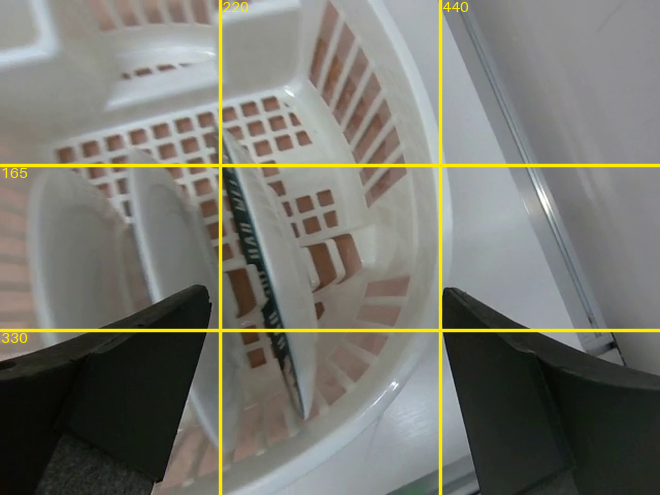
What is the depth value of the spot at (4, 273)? In camera coordinates, the spot at (4, 273) has a depth of 29.0 centimeters.
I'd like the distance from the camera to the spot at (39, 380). From the lens, the spot at (39, 380) is about 6.6 centimeters away.
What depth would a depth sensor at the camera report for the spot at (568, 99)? The camera sees the spot at (568, 99) at a depth of 43.6 centimeters.
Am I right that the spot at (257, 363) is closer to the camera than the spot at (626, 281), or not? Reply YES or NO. YES
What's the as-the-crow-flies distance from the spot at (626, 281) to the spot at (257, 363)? The spot at (257, 363) lies at a distance from the spot at (626, 281) of about 39.6 centimeters.
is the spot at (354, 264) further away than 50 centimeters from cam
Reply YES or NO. NO
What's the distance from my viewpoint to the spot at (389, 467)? The spot at (389, 467) has a depth from the camera of 37.8 centimeters.
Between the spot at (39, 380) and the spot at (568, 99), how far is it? The distance of the spot at (568, 99) from the spot at (39, 380) is about 50.9 centimeters.
